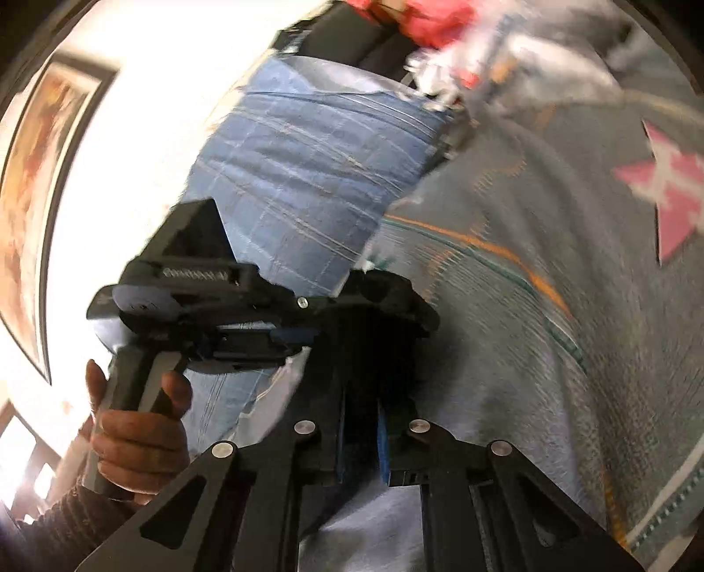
If you measured straight from the point at [308, 128] to the blue plaid pillow at [317, 185] with a ruler, what would you get?
12.6 cm
If you measured straight from the point at [331, 141] to the point at [274, 266] with a ruler, what would you get?
26.0 cm
If you measured straight from the point at [361, 204] to the point at [459, 394] with a ruler, what would you get?
40.9 cm
If you measured straight from the point at [536, 383] to the point at [355, 173] with a ruler, what would you get?
45.0 cm
the blue plaid pillow at [317, 185] further than 26 cm from cam
Yep
Depth of the point at [308, 128] from the viewer?
43.4 cm
The point at [361, 204] — depth?
45.5 cm
